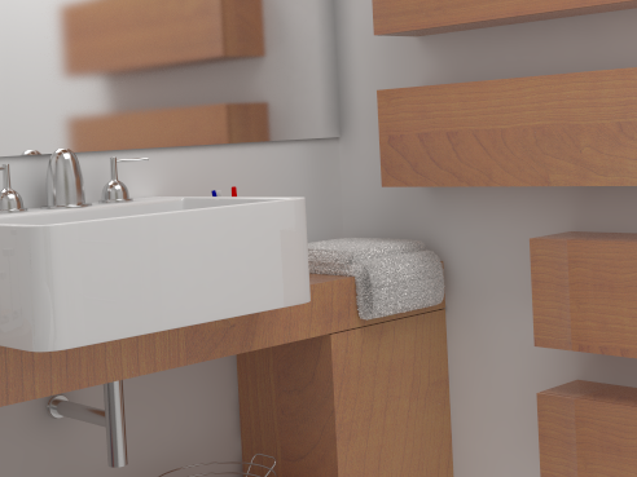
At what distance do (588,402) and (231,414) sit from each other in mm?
933

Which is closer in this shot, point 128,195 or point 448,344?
point 128,195

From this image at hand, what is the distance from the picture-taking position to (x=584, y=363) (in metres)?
2.71

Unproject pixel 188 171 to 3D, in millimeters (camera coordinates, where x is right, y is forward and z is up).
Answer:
(-324, 2848, 168)

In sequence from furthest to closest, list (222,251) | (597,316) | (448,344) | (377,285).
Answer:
(448,344), (377,285), (597,316), (222,251)

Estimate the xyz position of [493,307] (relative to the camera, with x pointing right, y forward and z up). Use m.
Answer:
(0.44, 2.88, -0.17)

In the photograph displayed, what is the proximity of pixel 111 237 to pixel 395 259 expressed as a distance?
969 millimetres

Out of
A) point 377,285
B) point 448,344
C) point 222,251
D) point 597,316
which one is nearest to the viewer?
point 222,251

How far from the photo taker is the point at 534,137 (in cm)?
254

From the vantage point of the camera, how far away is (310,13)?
3108 millimetres

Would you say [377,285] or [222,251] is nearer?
[222,251]

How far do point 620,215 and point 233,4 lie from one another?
1.10 meters

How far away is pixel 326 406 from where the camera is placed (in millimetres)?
2741

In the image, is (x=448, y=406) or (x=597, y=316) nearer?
(x=597, y=316)

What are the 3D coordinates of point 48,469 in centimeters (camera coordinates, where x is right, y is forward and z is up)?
(-61, 261, -52)

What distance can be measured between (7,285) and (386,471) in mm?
1195

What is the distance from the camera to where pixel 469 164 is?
8.79 feet

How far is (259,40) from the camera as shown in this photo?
2.98m

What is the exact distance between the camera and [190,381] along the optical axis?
288 cm

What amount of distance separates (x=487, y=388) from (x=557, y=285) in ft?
1.58

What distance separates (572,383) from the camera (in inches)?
106

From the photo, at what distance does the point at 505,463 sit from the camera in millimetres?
2906

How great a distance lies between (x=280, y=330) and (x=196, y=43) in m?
0.77
